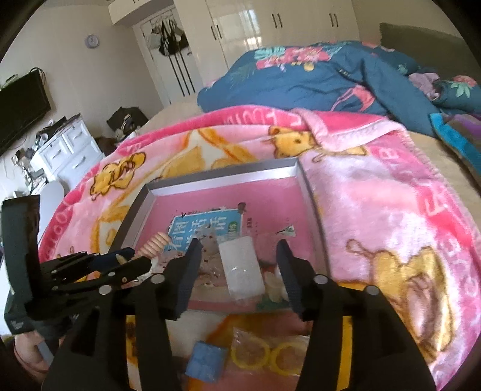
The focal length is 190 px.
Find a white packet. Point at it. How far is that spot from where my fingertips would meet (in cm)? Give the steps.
Where the fingertips would meet: pixel (240, 248), depth ≈ 12.9 cm
White packet: pixel (243, 264), depth ≈ 19.6 cm
Ahead = object depth − fingertip depth = 19.6 − 12.9 = 6.7 cm
Right of the fingertips ≈ 0.4 cm
Down from the fingertips ≈ 3.8 cm
Straight-line distance = √(ahead² + right² + down²) = √(6.7² + 0.4² + 3.8²) = 7.7 cm
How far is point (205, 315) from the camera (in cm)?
18.0
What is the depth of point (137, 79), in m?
2.15
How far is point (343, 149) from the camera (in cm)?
32.4
